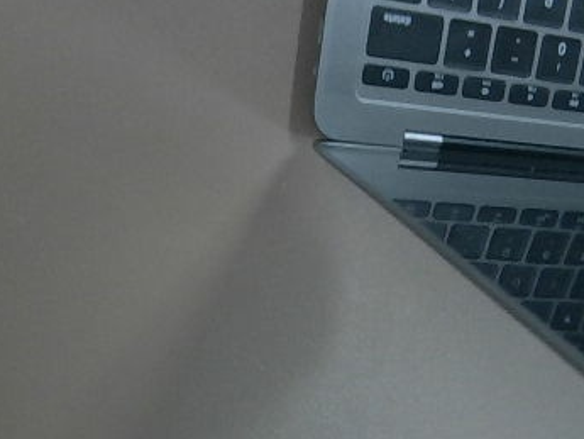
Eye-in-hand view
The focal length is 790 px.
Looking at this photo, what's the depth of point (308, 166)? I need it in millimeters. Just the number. 263
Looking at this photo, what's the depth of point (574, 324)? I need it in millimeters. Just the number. 150
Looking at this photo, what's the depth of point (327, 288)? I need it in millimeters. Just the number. 276
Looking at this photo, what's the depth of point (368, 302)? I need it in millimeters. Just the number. 283
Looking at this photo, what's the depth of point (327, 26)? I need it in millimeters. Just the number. 245
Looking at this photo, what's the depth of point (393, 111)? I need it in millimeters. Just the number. 260
